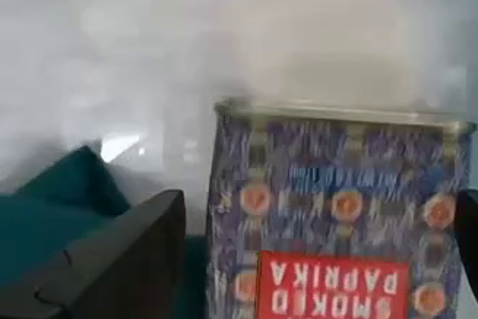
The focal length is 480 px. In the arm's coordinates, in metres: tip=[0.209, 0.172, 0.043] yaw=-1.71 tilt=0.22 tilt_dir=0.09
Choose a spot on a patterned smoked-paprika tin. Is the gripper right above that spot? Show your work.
Patterned smoked-paprika tin: pixel (338, 250)
Where the gripper would land: (326, 214)
Error right in the picture ~ 0.002 m
Error up in the picture ~ -0.009 m
Picture right, in the arm's axes = (cos(yaw), sin(yaw)) = (cos(-1.71), sin(-1.71)) = (-0.139, -0.990)
Picture up, in the arm's axes = (-sin(yaw), cos(yaw)) = (0.990, -0.139)
Move = error right * picture right + error up * picture up = 0.002 * (-0.139, -0.990) + (-0.009) * (0.990, -0.139) = (-0.009, -0.001) m
New position = tip + move = (0.209, 0.172) + (-0.009, -0.001) = (0.200, 0.171) m
Length of the move = sqrt((-0.009)**2 + (-0.001)**2) = 0.009 m
Lined up (within 0.02 m)? 0.009 < 0.02, so yes
